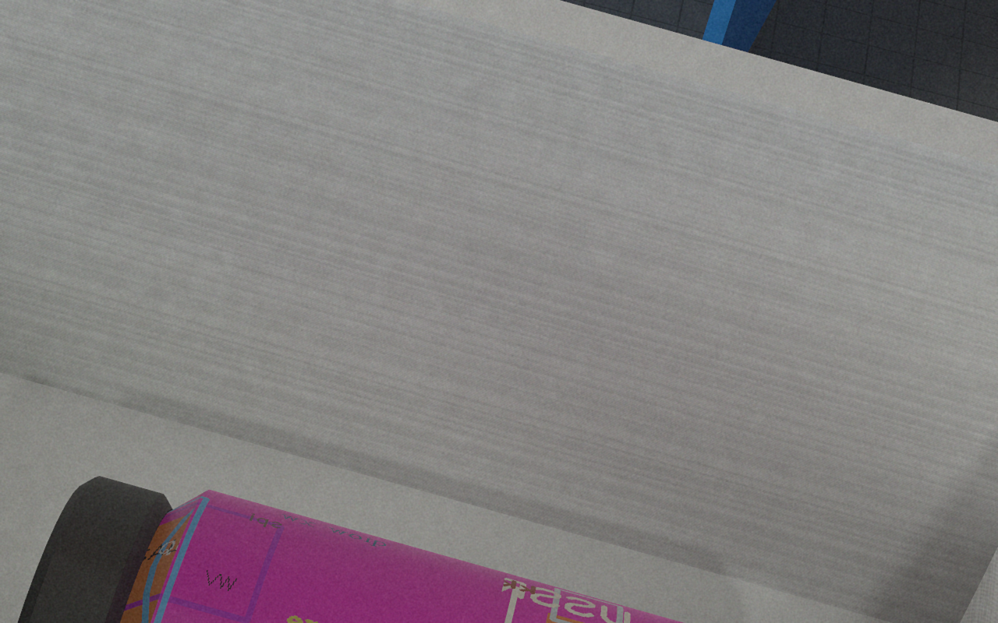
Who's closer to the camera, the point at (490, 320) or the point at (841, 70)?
The point at (490, 320).
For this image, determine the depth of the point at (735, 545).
Roughly 0.534 m.
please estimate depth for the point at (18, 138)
Roughly 0.497 m.
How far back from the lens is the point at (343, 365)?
Roughly 0.521 m.
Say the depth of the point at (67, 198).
Roughly 0.505 m.
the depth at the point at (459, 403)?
Roughly 0.522 m.
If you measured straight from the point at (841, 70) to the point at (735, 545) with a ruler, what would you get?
Roughly 1.640 m.
